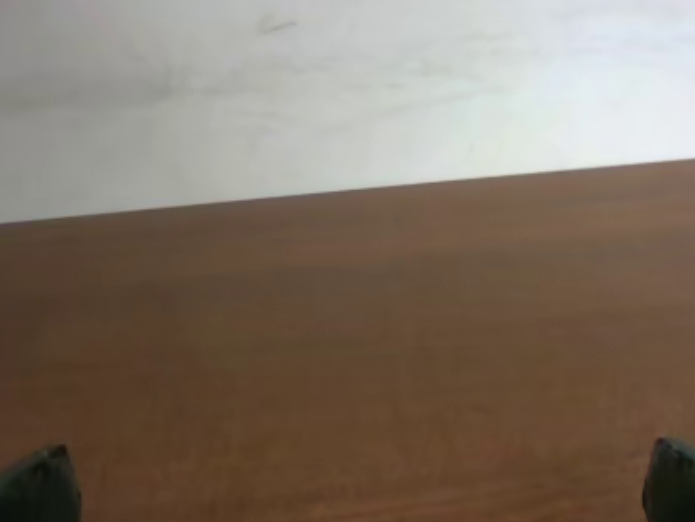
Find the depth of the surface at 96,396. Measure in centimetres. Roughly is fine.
38 centimetres
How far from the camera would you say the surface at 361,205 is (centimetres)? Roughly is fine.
59 centimetres
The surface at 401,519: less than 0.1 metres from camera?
no
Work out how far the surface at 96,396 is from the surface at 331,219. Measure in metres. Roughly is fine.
0.27 metres
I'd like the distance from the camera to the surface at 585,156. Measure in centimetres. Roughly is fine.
62 centimetres
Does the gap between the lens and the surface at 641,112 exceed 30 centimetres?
yes
